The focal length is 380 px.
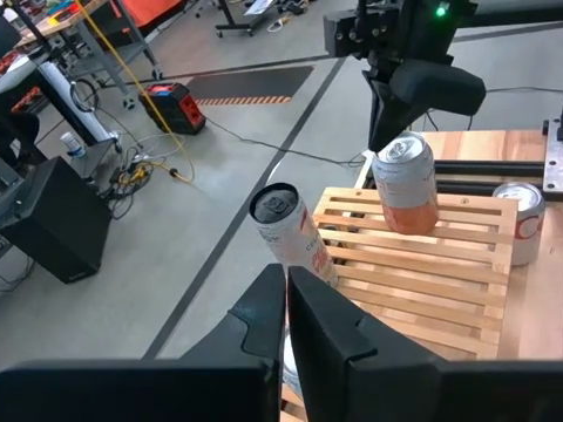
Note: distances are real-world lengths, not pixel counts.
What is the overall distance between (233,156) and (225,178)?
224 millimetres

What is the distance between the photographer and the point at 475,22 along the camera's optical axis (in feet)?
2.896

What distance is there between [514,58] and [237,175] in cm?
179.6

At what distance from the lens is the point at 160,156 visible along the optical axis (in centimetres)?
303.9

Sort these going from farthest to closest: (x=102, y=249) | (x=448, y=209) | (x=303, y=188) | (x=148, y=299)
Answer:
1. (x=102, y=249)
2. (x=303, y=188)
3. (x=148, y=299)
4. (x=448, y=209)

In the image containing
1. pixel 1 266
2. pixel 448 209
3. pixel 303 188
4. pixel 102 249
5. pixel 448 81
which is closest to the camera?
pixel 448 81

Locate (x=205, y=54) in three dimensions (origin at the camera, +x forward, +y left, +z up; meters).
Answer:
(4.233, 0.860, 1.766)

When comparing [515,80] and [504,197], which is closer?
[504,197]

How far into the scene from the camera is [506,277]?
0.418 metres

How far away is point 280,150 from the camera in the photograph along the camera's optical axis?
8.258ft

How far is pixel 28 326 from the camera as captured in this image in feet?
7.164

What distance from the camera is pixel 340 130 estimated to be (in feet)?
7.989

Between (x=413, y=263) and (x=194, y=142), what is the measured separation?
2.741 meters

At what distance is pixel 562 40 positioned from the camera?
230.0 cm

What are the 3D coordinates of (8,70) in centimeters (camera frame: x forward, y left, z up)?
(267.9, 204.9, 105.5)

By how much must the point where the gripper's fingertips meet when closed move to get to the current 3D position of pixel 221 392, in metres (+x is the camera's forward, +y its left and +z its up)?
(-0.076, 0.007, 0.003)

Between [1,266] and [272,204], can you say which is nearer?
[272,204]

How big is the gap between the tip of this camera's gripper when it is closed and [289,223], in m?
0.266

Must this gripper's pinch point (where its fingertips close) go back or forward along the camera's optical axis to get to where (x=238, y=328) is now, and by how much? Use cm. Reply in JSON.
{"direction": "back", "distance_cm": 4.3}

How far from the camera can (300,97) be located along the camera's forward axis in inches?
113.31

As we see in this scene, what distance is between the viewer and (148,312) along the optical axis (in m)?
1.945

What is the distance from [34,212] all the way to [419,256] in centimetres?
210.3

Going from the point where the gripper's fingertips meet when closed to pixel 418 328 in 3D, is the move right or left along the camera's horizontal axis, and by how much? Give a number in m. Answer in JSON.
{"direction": "right", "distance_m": 0.142}

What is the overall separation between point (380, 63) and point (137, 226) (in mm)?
2398

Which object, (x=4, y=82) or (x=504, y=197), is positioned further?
(x=4, y=82)

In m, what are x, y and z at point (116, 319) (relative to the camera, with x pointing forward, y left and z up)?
(1.980, 0.894, -0.588)

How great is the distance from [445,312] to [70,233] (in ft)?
7.447
